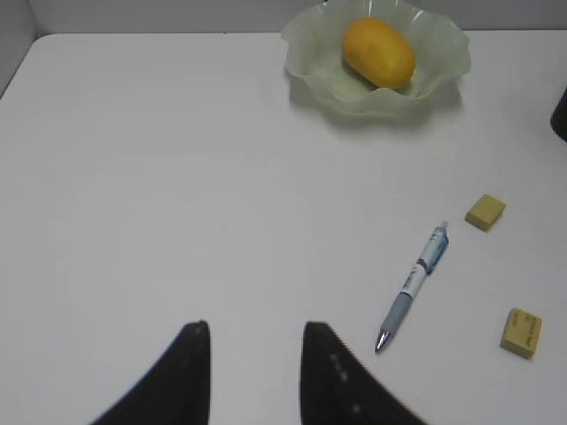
Left/right offset of the eraser near 521,334 with respect to the end effector?
[A] left by 20.3 centimetres
[B] right by 20.3 centimetres
Answer: [B] right by 20.3 centimetres
Going 39 centimetres along the direction the fingers point: short of the eraser near 521,334 still?
[A] No
[B] Yes
Answer: [A] No
With 15 centimetres more along my pointing direction, would I still be short of the pen near 438,243?
[A] Yes
[B] No
Answer: [A] Yes
